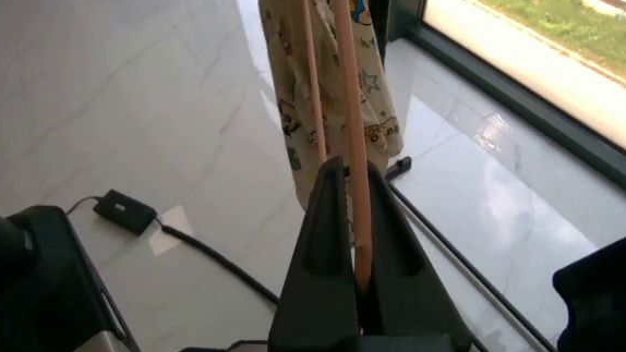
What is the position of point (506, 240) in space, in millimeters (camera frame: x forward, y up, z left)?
(896, -165, -496)

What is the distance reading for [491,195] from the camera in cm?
96.7

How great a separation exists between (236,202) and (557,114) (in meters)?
0.990

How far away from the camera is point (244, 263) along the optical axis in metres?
0.977

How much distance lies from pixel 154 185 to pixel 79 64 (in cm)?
77.8

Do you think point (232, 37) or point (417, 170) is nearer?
point (417, 170)

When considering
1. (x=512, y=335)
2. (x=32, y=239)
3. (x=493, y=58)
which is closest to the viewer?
(x=32, y=239)

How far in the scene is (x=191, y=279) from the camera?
97.1cm

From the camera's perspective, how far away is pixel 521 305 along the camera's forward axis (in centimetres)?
81.3

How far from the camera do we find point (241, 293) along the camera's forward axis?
36.80 inches

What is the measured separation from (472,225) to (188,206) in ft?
2.697

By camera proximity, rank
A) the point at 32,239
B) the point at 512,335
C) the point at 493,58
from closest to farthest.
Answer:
the point at 32,239 → the point at 512,335 → the point at 493,58

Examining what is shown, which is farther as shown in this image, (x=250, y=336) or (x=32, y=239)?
(x=250, y=336)

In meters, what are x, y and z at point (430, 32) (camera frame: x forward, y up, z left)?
(1.287, 0.528, -0.430)

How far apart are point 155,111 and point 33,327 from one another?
1.053 meters

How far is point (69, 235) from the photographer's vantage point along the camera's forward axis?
415mm

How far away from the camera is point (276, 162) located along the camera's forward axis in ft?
3.685

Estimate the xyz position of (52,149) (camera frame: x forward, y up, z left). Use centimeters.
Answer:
(125.1, 9.3, 92.5)

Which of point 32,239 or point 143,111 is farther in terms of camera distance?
point 143,111

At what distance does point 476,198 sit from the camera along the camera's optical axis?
96.9 cm

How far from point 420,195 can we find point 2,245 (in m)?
0.894

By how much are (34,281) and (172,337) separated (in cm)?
59.7

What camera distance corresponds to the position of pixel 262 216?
3.408 feet
